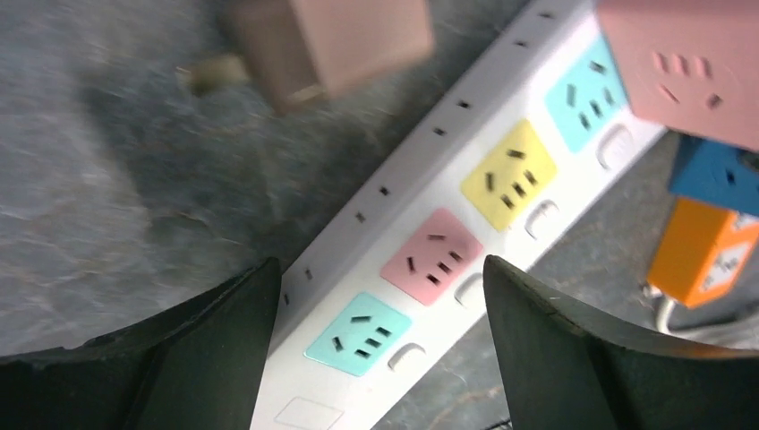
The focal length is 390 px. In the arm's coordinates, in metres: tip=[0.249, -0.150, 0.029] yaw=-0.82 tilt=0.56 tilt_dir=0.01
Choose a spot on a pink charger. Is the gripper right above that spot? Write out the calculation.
Pink charger: at (684, 42)
Spot straight below the gripper: (380, 264)
Gap right in the image: about 0.083 m
Gap up in the image: about 0.077 m
Image right, in the arm's axes = (cos(yaw), sin(yaw)) = (cos(-0.82), sin(-0.82)) = (0.682, -0.731)
Image up, in the arm's axes = (-sin(yaw), cos(yaw)) = (0.731, 0.682)
Move = gap right * image right + gap up * image up = 0.083 * (0.682, -0.731) + 0.077 * (0.731, 0.682) = (0.113, -0.008) m
Goal = tip + move = (0.249, -0.150) + (0.113, -0.008) = (0.362, -0.158) m
Length of the move = sqrt(0.113^2 + (-0.008)^2) = 0.113 m
Lined up (within 0.02 m)? 0.113 >= 0.02, so no
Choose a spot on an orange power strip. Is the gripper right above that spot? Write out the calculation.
Orange power strip: at (710, 237)
Spot straight below the gripper: (380, 264)
Gap right in the image: about 0.226 m
Gap up in the image: about -0.042 m (measured parallel to the ground, though from here the point appears above the landing spot)
Image right, in the arm's axes = (cos(yaw), sin(yaw)) = (cos(-0.82), sin(-0.82)) = (0.682, -0.731)
Image up, in the arm's axes = (-sin(yaw), cos(yaw)) = (0.731, 0.682)
Move = gap right * image right + gap up * image up = 0.226 * (0.682, -0.731) + (-0.042) * (0.731, 0.682) = (0.123, -0.194) m
Goal = tip + move = (0.249, -0.150) + (0.123, -0.194) = (0.372, -0.344) m
Length of the move = sqrt(0.123^2 + (-0.194)^2) = 0.230 m
Lined up (within 0.02 m)? 0.230 >= 0.02, so no
